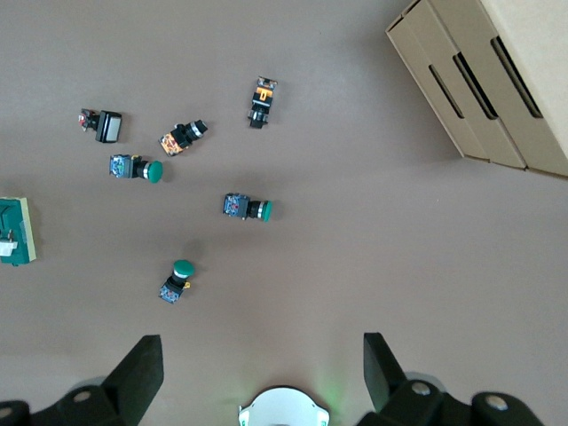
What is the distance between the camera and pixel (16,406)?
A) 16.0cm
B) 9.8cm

B

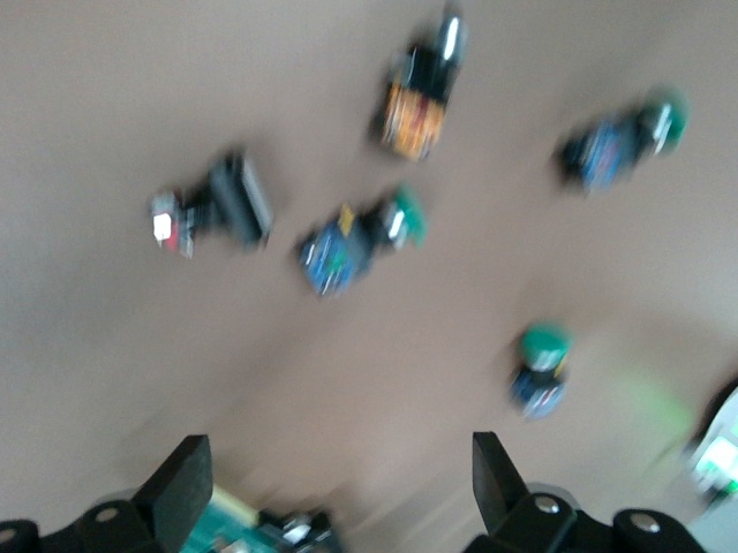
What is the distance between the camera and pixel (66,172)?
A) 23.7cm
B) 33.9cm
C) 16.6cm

A

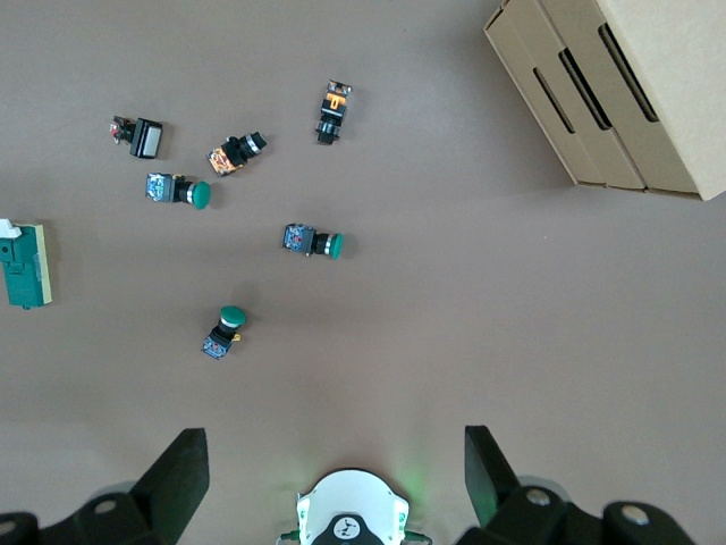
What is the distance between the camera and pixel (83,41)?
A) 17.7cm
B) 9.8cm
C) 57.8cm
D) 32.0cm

C

